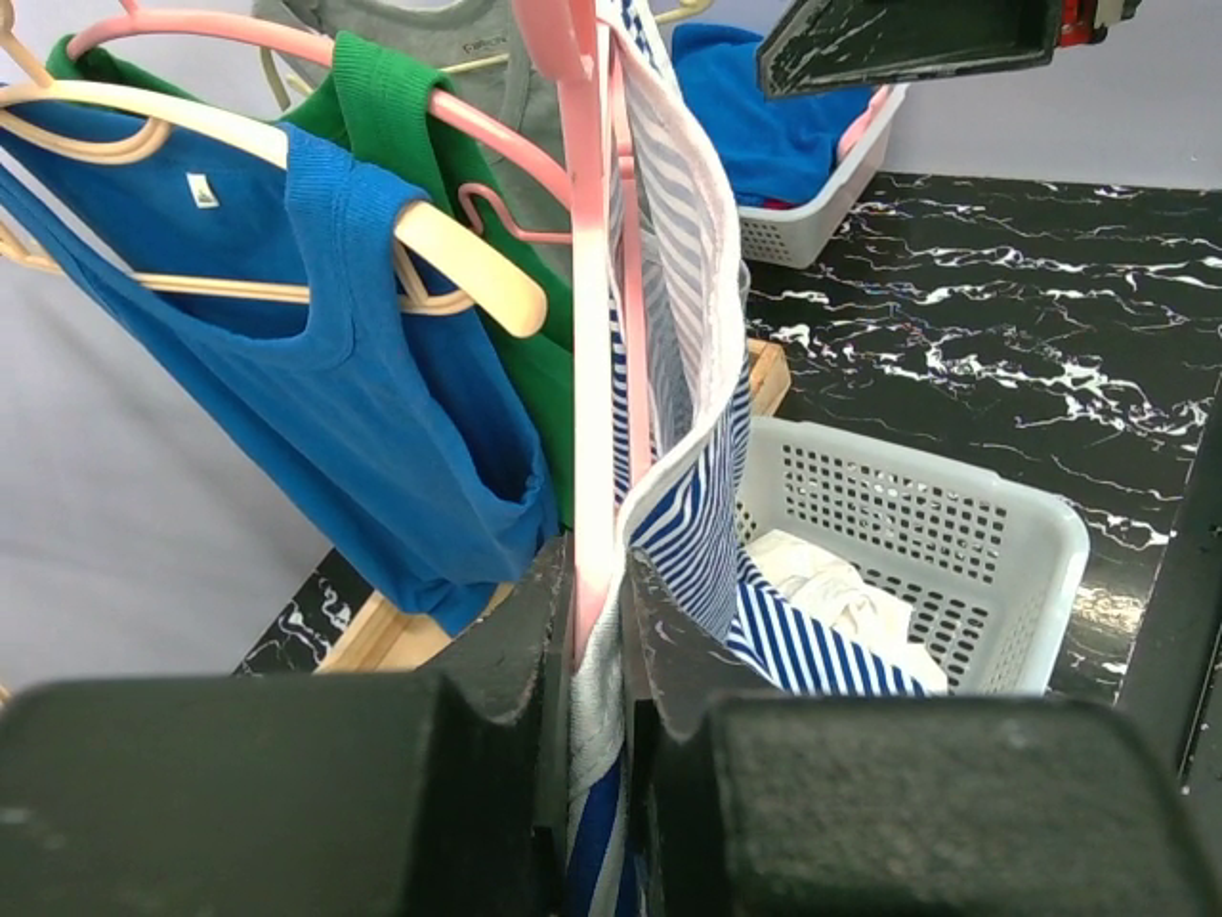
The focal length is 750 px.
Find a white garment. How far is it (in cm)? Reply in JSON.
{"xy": [821, 583], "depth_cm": 49.0}
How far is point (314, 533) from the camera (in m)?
0.794
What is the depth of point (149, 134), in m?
0.318
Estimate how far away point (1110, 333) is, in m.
0.634
